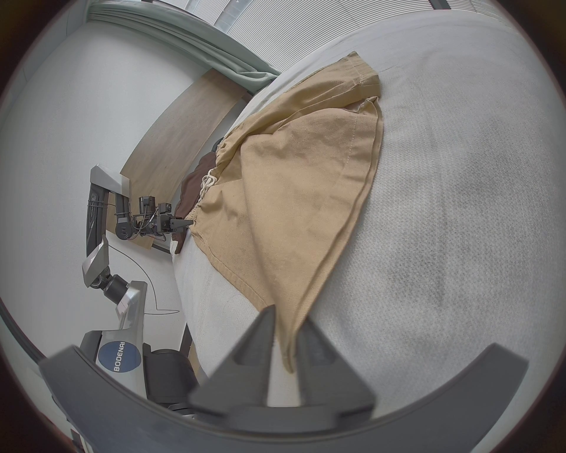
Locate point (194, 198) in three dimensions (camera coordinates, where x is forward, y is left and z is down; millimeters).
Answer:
(488, 308, -101)

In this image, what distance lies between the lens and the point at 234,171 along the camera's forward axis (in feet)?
0.995

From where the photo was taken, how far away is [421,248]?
0.061 meters

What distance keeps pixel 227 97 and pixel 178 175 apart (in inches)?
30.41

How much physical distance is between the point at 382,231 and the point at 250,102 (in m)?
1.305

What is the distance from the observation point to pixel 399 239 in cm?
7.1

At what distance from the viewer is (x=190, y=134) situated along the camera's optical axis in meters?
0.864

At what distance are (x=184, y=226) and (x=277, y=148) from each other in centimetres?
37.2

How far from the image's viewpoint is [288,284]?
8.9 cm

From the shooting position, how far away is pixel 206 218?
343mm

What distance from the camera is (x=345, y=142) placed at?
11.9cm

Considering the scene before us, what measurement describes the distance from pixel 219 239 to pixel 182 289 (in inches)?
8.66

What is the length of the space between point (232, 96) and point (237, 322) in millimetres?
1515

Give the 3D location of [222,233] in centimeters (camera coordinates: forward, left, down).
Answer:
(24.5, 10.0, 1.0)

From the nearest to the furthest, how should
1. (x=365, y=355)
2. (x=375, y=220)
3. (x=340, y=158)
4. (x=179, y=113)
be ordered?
1. (x=365, y=355)
2. (x=375, y=220)
3. (x=340, y=158)
4. (x=179, y=113)

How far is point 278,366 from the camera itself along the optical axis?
8.6 centimetres

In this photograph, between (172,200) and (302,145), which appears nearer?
(302,145)

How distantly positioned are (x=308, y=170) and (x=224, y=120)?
49.88 inches

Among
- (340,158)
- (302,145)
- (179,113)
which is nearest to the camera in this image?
(340,158)

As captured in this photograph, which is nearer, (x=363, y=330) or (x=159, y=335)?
(x=363, y=330)

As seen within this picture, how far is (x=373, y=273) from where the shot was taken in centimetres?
7.5

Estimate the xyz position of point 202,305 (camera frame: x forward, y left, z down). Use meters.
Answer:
(0.203, 0.121, 0.119)
